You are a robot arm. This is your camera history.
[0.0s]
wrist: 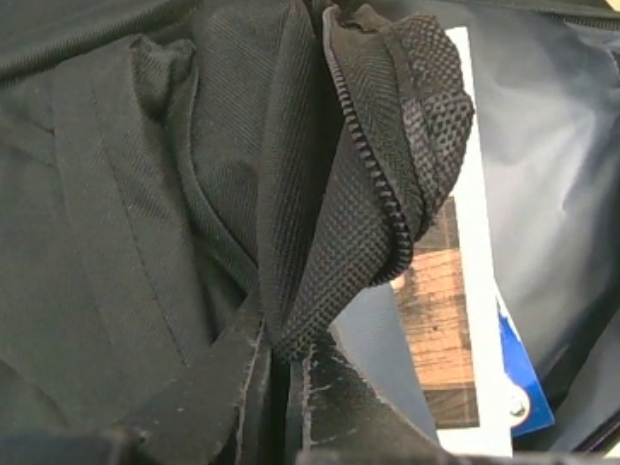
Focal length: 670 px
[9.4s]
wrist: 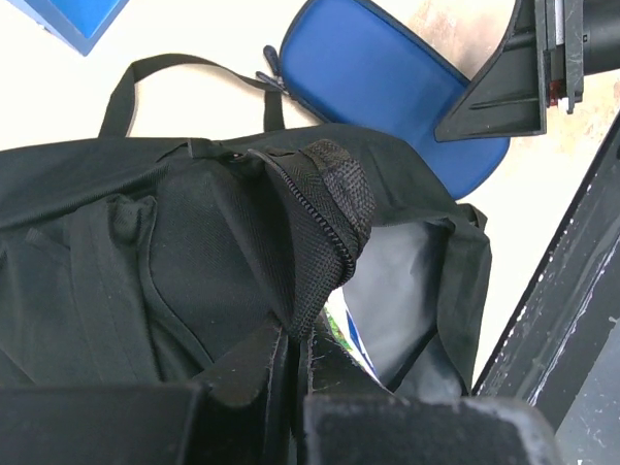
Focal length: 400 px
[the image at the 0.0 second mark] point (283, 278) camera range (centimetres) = 11.4
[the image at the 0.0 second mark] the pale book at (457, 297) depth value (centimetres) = 25.3
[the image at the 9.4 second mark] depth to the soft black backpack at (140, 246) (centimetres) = 28.3
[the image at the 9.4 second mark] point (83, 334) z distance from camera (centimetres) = 28.1
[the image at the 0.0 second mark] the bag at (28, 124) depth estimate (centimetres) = 29.0
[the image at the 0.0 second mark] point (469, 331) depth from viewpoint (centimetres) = 25.5
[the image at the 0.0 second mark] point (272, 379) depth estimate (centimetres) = 9.9
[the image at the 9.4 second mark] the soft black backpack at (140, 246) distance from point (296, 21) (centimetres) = 24.8
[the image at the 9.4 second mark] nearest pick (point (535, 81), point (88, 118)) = point (535, 81)
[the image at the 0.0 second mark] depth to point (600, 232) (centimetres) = 36.0
